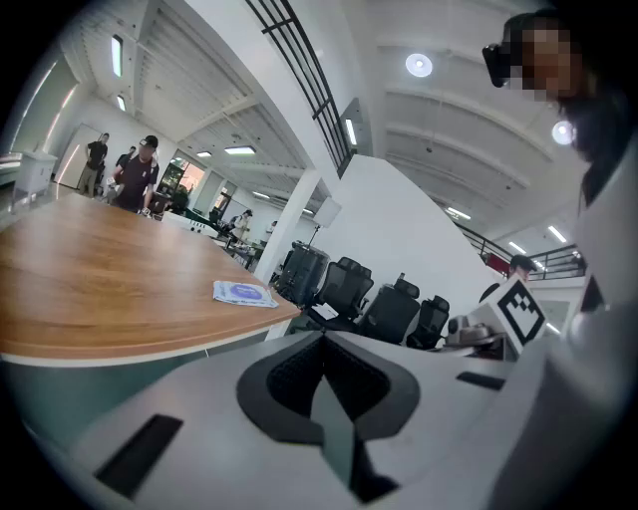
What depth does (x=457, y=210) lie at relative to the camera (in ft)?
17.746

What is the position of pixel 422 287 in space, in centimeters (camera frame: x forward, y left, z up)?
(250.3, -187.2, -60.1)

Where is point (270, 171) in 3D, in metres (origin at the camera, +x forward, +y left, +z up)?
(3.815, 1.460, 2.369)

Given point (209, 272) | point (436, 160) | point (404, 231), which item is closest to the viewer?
point (209, 272)

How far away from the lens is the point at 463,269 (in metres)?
2.324

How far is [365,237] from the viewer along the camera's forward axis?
9.733 feet

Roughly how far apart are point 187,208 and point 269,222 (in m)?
3.464

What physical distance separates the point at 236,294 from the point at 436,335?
2.511 m

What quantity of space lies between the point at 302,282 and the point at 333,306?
2.415ft

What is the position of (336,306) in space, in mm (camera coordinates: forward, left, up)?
(1970, -189, -689)

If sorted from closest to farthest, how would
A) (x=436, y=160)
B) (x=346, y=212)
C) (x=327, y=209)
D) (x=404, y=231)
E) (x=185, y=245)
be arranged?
(x=185, y=245), (x=327, y=209), (x=404, y=231), (x=346, y=212), (x=436, y=160)

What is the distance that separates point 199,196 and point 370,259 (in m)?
6.384

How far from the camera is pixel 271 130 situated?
89.19 inches

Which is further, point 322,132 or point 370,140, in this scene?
point 370,140

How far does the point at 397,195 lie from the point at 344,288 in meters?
2.368

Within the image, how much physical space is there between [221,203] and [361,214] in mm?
5222

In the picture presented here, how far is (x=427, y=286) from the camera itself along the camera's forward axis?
248.1cm

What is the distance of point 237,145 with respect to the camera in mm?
3160

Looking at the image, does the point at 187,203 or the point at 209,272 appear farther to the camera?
the point at 187,203

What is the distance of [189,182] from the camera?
4.461m

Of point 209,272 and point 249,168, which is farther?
point 249,168

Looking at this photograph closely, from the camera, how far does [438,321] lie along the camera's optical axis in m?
1.788

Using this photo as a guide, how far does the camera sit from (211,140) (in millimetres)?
3155
